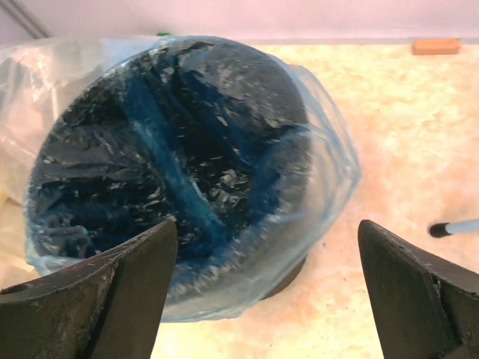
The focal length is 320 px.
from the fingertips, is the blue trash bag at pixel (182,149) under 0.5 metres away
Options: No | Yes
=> Yes
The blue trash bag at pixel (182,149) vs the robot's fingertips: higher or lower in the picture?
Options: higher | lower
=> higher
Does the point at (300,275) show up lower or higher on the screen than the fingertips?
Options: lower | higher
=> lower
